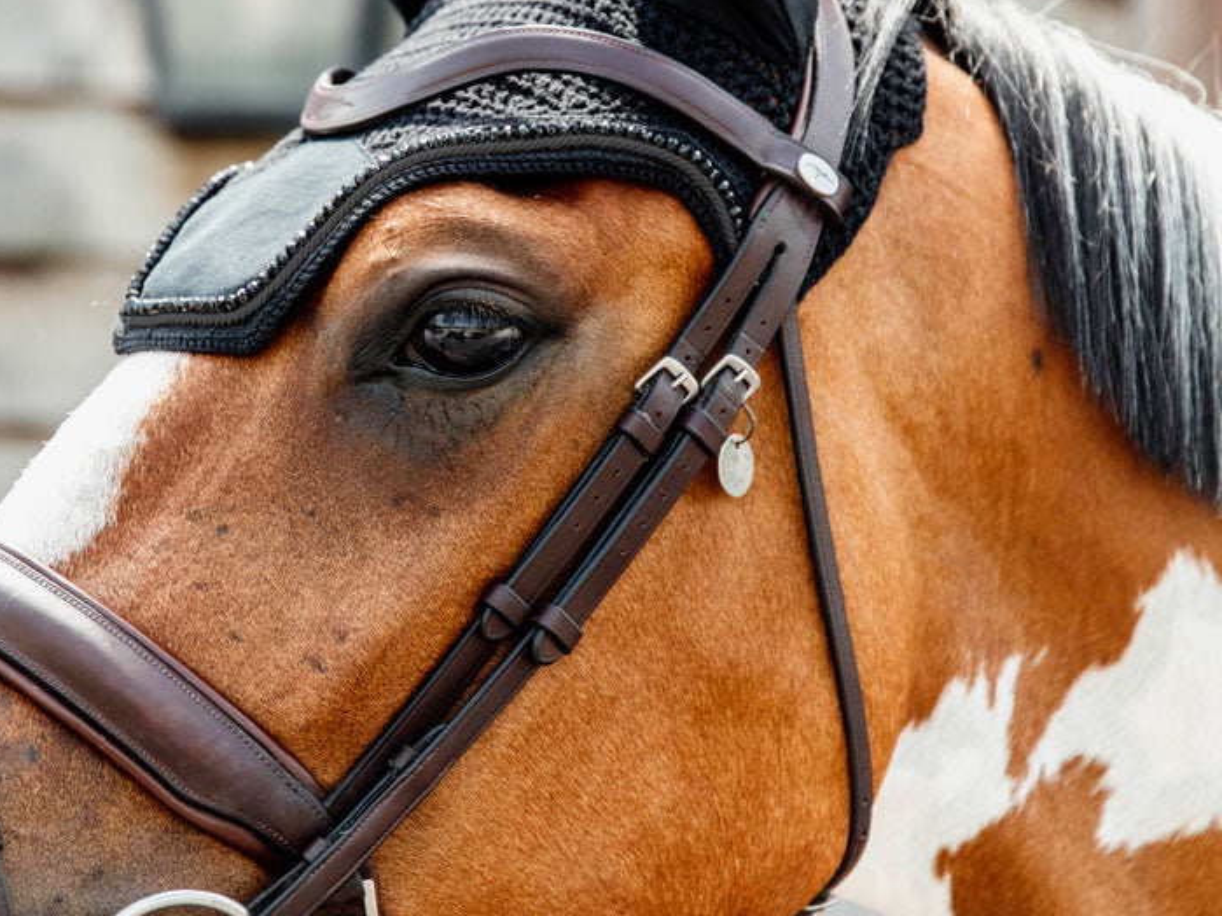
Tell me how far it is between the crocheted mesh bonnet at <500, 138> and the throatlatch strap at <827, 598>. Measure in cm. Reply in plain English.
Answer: 21 cm
